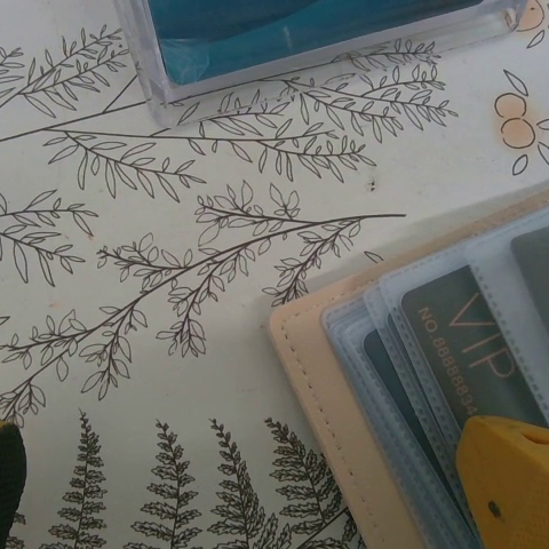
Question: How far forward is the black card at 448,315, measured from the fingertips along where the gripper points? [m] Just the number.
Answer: 0.017

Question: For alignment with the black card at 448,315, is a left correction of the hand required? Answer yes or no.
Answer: no

